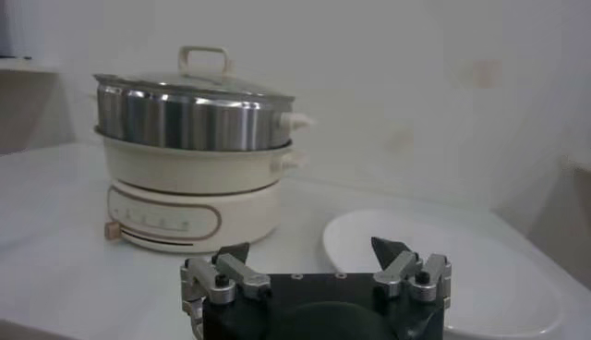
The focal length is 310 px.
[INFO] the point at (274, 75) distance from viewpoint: 785 mm
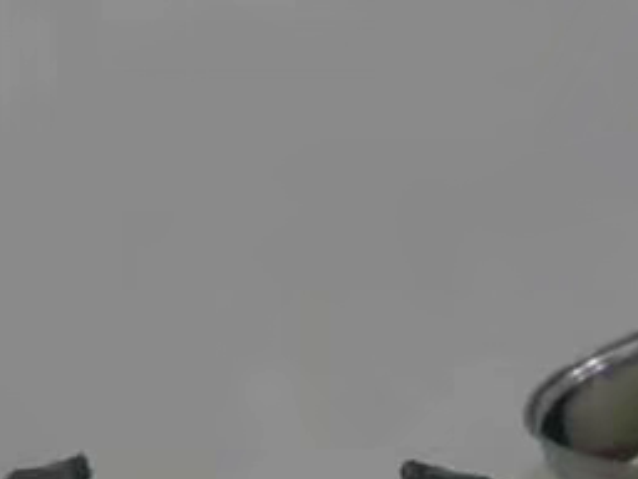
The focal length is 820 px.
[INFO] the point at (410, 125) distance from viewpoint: 724 mm
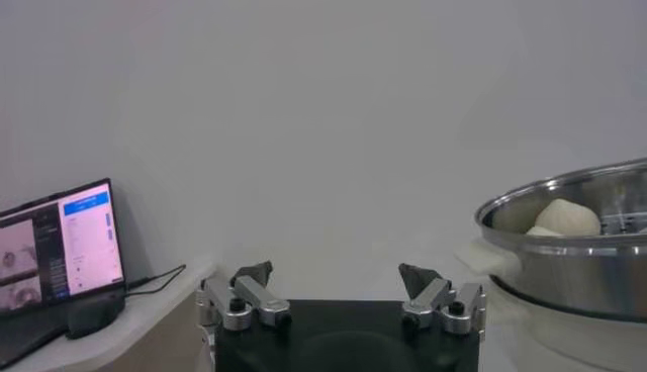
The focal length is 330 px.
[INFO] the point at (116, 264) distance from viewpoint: 724 mm
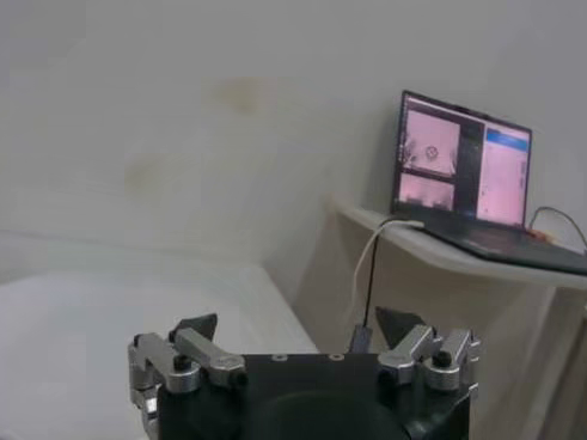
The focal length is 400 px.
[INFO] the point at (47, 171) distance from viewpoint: 667 mm
